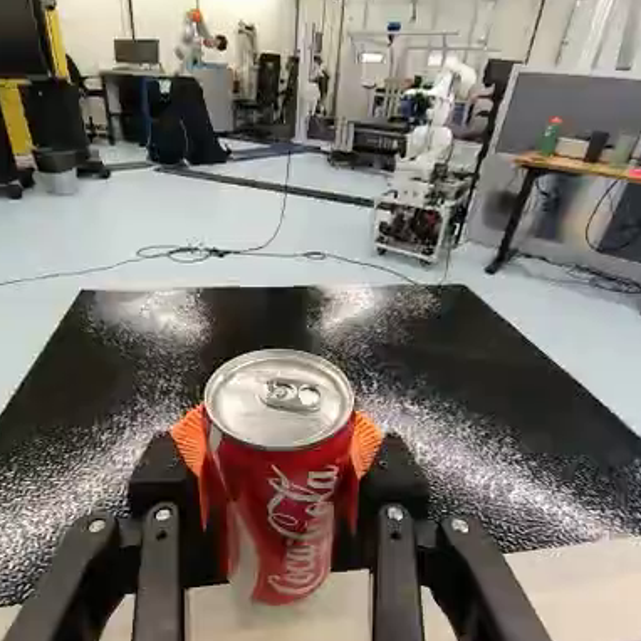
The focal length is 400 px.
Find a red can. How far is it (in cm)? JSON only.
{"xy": [279, 405], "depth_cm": 14.8}
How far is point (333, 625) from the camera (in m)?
0.186
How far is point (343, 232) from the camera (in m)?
3.335
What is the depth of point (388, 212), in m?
3.156
